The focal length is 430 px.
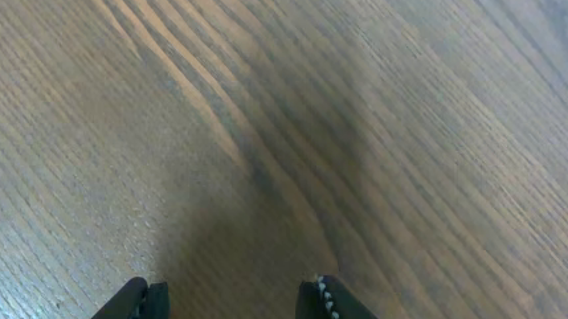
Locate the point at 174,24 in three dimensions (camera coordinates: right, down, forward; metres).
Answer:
(-0.056, -0.068, 0.212)

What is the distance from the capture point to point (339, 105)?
23.4 cm

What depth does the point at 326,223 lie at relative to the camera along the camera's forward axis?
212mm

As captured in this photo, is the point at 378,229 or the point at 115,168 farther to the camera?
the point at 378,229

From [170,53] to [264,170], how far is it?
7.4 cm

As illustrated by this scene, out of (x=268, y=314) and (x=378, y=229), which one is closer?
(x=268, y=314)

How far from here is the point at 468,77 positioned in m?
0.274

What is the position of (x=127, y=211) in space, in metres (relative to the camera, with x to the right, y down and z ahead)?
(-0.067, 0.022, 0.180)

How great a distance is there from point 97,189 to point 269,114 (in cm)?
9.0

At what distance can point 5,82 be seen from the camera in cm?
17.4

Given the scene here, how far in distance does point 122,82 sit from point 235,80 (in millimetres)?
55

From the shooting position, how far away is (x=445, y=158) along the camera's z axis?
24.9 cm

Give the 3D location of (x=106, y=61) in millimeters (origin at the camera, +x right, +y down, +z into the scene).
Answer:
(-84, -46, 194)

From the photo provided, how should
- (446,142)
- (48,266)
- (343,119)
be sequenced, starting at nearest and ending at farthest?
(48,266) → (343,119) → (446,142)

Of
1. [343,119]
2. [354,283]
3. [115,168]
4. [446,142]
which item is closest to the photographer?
[115,168]

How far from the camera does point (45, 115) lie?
6.97 inches

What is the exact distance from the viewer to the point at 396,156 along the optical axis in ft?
0.781

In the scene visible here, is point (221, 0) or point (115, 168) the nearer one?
point (115, 168)

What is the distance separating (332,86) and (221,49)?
63mm

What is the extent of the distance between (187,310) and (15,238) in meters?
0.075

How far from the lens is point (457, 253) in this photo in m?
0.234

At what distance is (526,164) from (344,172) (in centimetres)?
12.1

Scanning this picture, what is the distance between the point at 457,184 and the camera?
247 millimetres
